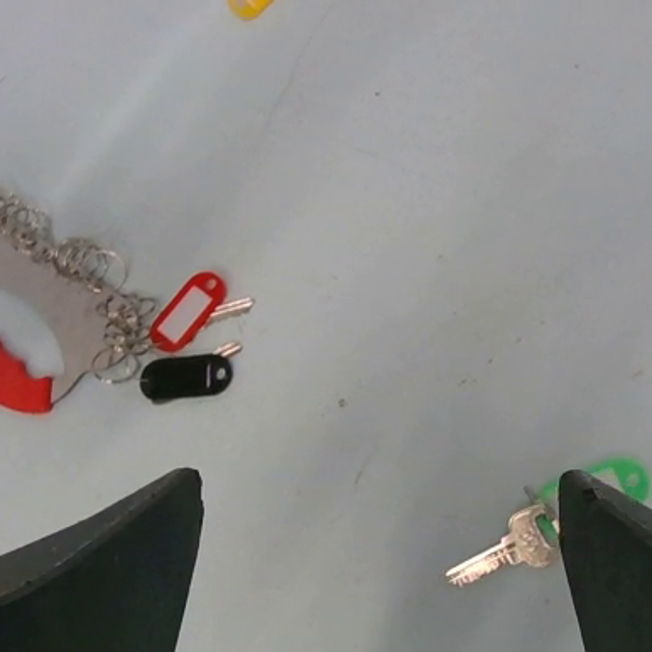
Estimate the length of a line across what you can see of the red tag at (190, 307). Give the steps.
True size ≈ 4.8 cm
Opposite edges: (158, 347), (217, 276)
Size in the image = √((217 − 158)² + (347 − 276)²) = 92 px
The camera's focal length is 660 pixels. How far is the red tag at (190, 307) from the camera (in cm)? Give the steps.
Distance from the camera = focal length × true size ÷ size in the image = 660 × 4.8 ÷ 92 = 34.4 cm
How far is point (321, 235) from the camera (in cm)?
34.5
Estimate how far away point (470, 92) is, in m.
0.354
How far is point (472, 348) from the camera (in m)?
0.308
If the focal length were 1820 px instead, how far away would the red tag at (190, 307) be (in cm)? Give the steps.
Distance from the camera = focal length × true size ÷ size in the image = 1820 × 4.8 ÷ 92 = 95.0 cm
